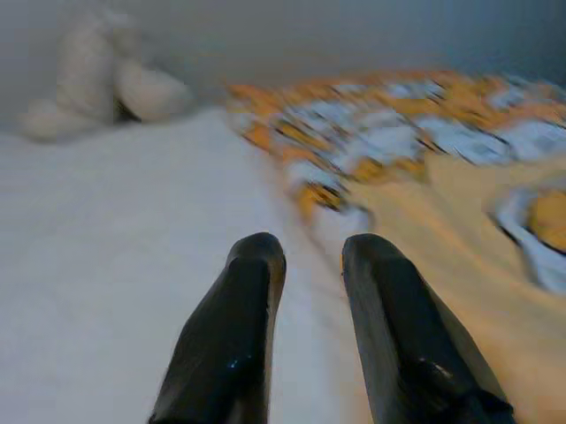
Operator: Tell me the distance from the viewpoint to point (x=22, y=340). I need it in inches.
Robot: 12 inches
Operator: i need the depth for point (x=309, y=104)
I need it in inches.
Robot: 34 inches
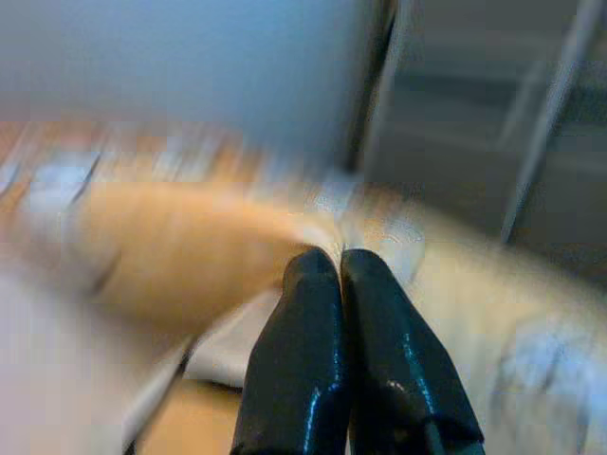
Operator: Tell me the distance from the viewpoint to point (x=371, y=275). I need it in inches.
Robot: 3 inches
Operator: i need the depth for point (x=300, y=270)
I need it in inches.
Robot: 3 inches
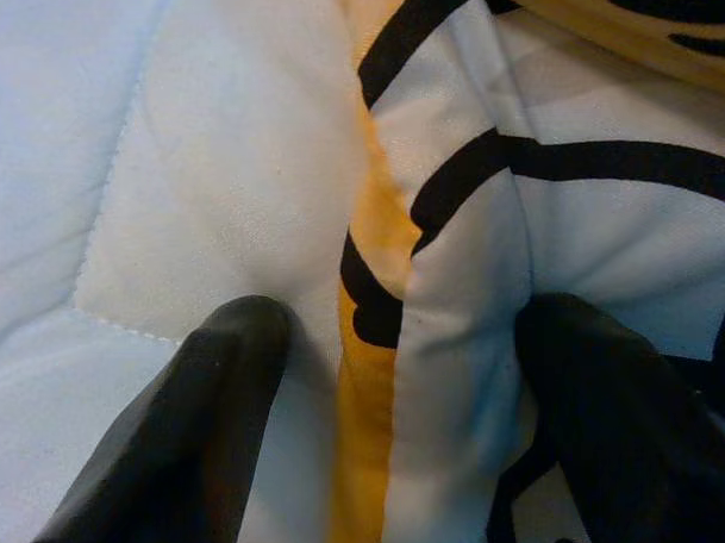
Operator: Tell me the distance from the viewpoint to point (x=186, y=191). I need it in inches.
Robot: 4 inches
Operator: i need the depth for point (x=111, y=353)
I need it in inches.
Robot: 4 inches
